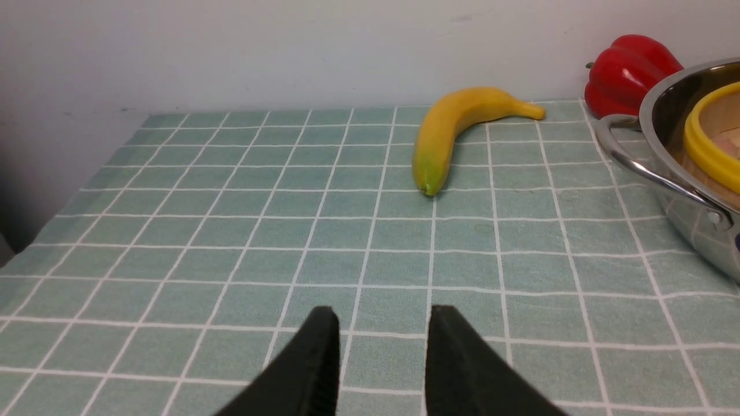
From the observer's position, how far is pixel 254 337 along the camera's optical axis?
1.076 ft

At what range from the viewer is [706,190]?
11.36 inches

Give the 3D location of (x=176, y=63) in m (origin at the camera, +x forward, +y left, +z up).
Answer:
(0.569, 0.213, 0.164)

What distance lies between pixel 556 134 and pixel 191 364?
14.43 inches

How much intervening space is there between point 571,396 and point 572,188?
0.631ft

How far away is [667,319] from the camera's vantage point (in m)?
0.31

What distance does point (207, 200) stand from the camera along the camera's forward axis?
455mm

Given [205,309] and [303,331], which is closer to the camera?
[303,331]

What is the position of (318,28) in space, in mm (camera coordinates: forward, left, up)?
(530, 54, 189)

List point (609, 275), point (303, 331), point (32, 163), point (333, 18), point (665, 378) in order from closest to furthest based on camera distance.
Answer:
point (303, 331), point (665, 378), point (609, 275), point (333, 18), point (32, 163)

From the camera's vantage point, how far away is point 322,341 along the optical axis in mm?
96

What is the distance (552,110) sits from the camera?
20.70 inches

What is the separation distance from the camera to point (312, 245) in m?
0.39

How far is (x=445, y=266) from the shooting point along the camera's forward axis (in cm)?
36.1

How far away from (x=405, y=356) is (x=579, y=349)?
0.324 feet

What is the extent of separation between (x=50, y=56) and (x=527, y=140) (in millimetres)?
516

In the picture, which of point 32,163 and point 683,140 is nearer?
point 683,140

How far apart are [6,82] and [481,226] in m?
0.57

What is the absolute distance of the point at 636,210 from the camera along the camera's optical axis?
1.278ft

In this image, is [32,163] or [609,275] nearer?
[609,275]

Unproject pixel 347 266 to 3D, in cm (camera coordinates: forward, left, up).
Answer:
(37.0, 1.7, -3.7)

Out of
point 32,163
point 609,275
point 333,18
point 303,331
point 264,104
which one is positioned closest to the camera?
point 303,331

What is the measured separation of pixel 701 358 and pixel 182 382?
0.29 m
